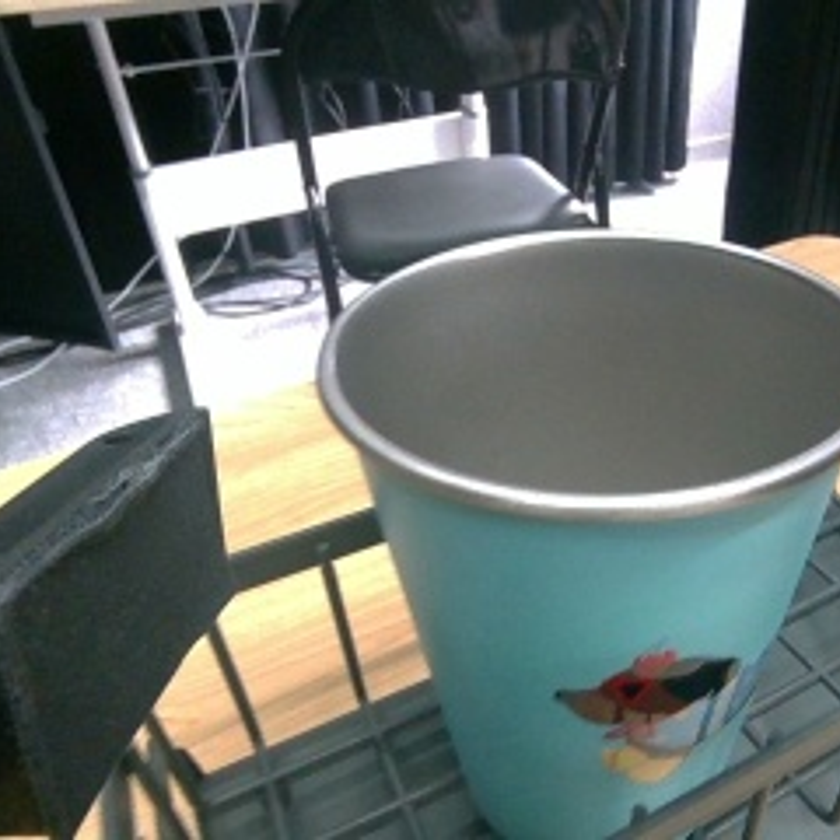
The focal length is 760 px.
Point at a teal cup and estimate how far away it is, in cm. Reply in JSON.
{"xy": [603, 393], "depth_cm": 16.1}
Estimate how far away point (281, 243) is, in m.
2.032
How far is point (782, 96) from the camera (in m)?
1.296
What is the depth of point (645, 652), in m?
0.106
